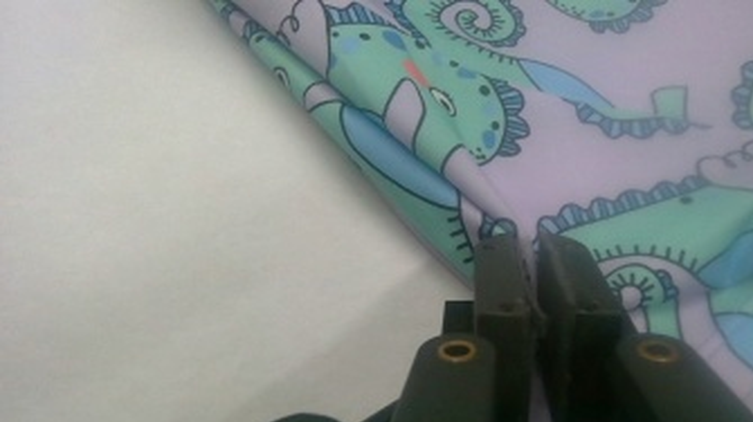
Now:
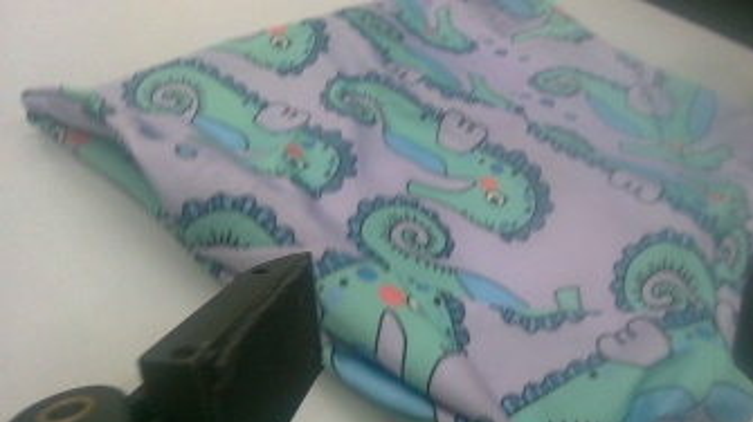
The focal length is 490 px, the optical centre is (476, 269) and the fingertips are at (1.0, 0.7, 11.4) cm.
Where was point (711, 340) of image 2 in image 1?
out of view
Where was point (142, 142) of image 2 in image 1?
out of view
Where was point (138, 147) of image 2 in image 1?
out of view
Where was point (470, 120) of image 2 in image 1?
out of view
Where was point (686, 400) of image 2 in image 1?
out of view
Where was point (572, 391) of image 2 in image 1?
[654, 215]
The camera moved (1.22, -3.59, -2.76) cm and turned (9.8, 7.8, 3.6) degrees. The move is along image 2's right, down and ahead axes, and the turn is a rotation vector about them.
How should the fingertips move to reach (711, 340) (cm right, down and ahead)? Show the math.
In image 1: out of view, so can't triangulate
Estimated depth: about 18.8 cm
Right of the camera = (x - centre x) * depth / focal length = (711 - 476) * 18.8 / 490 = 9.0 cm
Down from the camera = (y - centre y) * depth / focal length = (340 - 269) * 18.8 / 490 = 2.7 cm
Offset = (right, down, depth) - fingertips = (9.0, 2.7, 18.8) - (1.0, 0.7, 11.4) = (8.0, 2.0, 7.4) cm
Is that point where the fingertips would close? no
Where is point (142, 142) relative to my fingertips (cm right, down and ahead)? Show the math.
In image 1: out of view, so can't triangulate
Estimated depth: about 17.5 cm
Right of the camera: about -12.1 cm
Down from the camera: about -4.6 cm
Offset = (right, down, depth) - fingertips = (-12.1, -4.6, 17.5) - (1.0, 0.7, 11.4) = (-13.1, -5.3, 6.1) cm
Is that point where the fingertips would close? no
